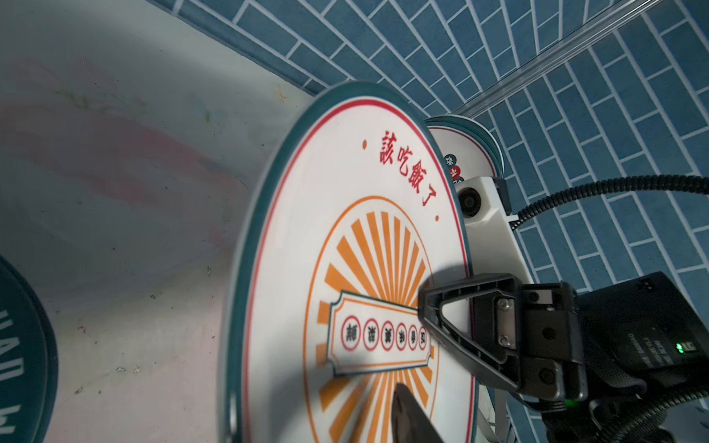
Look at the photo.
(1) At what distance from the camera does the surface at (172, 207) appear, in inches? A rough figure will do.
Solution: About 9 inches from the camera.
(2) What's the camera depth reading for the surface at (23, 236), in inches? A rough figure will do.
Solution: 6 inches, roughly.
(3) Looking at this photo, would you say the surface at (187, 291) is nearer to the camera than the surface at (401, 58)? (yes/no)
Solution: yes
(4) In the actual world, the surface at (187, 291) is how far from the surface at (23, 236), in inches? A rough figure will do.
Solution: Close to 4 inches.
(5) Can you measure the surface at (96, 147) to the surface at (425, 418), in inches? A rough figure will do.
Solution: Close to 11 inches.
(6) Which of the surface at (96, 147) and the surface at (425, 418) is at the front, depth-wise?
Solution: The surface at (425, 418) sits closer.
